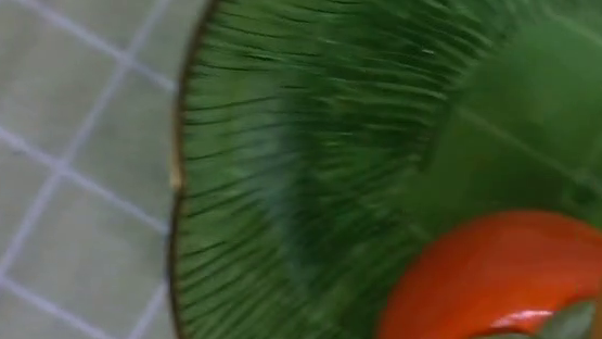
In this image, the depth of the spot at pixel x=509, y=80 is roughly 312 mm.
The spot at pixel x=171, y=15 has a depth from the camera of 320 mm.
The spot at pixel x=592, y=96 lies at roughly 311 mm from the camera.
